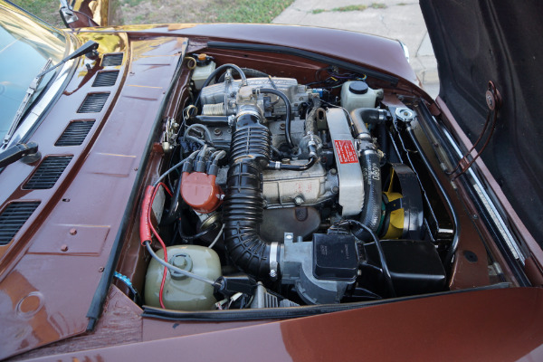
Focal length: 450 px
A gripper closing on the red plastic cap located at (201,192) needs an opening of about 9.3 centimetres.
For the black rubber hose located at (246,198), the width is 9.5 centimetres.
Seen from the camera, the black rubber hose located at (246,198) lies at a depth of 110.9 centimetres.
